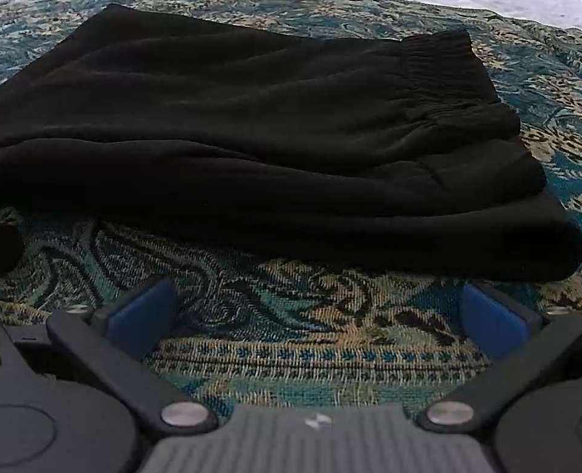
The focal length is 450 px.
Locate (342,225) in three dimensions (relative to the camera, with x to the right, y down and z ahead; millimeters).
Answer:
(19, -4, 164)

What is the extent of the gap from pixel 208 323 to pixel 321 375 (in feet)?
0.132

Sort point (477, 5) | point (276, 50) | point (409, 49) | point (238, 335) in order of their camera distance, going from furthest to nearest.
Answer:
point (477, 5)
point (276, 50)
point (409, 49)
point (238, 335)

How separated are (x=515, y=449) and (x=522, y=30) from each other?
2.136 feet

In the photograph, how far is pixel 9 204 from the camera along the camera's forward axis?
18.1 cm

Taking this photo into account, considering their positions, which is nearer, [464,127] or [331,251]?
[331,251]

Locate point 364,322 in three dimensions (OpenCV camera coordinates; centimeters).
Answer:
(2.4, 2.9, 14.8)

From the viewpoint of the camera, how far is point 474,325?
12.8 centimetres

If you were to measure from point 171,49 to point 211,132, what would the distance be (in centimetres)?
13.1

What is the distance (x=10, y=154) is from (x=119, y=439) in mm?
159

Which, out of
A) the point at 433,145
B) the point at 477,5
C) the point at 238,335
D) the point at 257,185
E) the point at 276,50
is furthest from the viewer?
the point at 477,5

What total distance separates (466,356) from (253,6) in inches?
19.48

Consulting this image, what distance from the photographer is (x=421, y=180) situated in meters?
0.177

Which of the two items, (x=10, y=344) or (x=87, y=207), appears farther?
(x=87, y=207)

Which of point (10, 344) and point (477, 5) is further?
point (477, 5)

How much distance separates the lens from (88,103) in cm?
20.5

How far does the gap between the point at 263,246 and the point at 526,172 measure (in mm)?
113

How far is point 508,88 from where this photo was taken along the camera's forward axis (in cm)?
33.7

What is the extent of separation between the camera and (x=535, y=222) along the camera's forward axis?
153 mm

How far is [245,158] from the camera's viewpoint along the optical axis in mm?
173

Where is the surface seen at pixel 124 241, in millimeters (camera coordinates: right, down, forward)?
(-66, 3, 174)

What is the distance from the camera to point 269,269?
0.546 feet

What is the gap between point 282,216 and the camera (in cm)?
16.6
